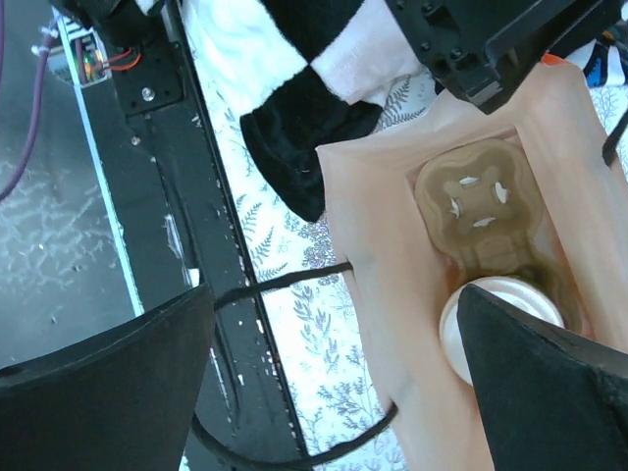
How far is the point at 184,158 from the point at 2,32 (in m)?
0.267

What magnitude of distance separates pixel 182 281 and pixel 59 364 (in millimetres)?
398

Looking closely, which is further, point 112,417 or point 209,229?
point 209,229

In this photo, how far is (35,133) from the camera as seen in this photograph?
0.498m

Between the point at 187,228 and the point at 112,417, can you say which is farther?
the point at 187,228

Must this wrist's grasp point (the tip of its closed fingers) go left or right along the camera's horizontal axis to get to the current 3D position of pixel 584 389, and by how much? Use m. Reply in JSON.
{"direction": "right", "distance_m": 0.039}

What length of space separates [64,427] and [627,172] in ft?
1.793

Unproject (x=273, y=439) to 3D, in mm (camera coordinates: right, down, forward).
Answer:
(-43, 215, 446)

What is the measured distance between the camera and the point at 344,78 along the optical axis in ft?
1.267

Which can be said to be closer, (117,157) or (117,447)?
(117,447)

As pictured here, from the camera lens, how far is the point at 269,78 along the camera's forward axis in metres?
0.409

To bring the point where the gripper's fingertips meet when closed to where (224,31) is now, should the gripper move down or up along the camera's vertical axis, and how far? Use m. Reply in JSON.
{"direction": "up", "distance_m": 0.210}

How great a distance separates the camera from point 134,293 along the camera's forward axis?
1.548 ft

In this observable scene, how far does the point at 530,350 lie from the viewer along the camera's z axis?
9.0cm

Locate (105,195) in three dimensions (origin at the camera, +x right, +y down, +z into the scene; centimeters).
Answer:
(-23.2, -4.4, 48.5)

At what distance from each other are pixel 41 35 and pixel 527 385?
2.017 feet

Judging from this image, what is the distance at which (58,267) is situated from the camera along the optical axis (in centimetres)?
48.2

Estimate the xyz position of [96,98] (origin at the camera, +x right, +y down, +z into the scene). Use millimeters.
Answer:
(-247, -156, 496)

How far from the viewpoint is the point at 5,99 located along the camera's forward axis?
0.505 metres

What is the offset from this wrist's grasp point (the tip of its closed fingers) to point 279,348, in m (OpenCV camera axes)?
(-0.045, 0.102, 0.307)

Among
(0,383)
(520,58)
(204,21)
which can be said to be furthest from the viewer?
(204,21)

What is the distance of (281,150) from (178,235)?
147mm

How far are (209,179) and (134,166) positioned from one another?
0.086 m

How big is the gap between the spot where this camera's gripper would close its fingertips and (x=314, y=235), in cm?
31.6

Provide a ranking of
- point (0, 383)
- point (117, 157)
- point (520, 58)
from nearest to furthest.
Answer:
point (0, 383) < point (520, 58) < point (117, 157)

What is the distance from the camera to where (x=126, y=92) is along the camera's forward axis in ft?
1.609

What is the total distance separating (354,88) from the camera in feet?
1.322
